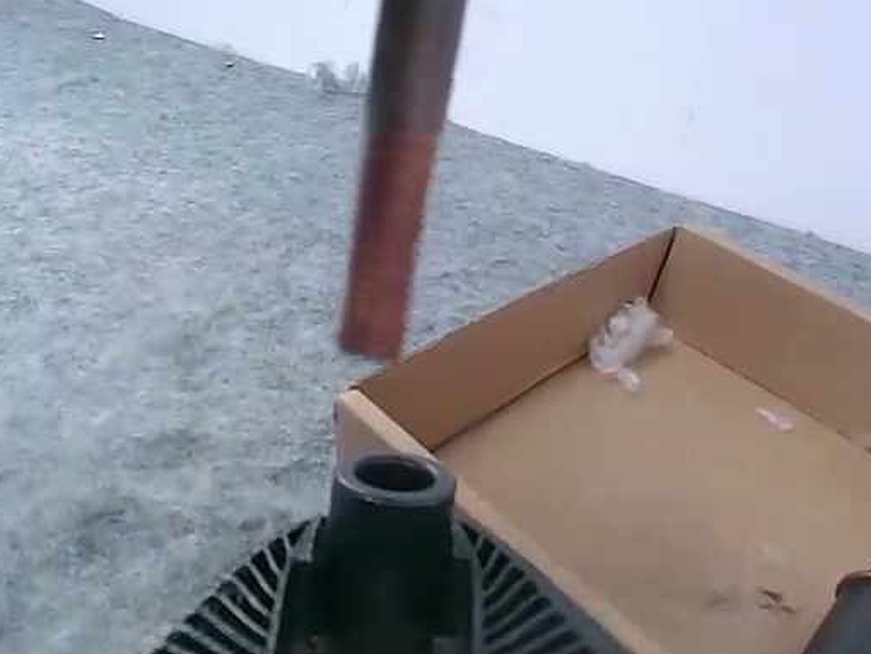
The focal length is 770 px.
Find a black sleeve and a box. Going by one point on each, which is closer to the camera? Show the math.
Black sleeve: at (383, 552), depth ≈ 11.2 cm
Box: at (670, 465), depth ≈ 22.7 cm
Comparison: 11.2 < 22.7
Answer: black sleeve
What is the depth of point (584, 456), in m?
0.226
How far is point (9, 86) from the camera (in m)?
0.425
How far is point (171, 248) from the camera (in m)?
0.295
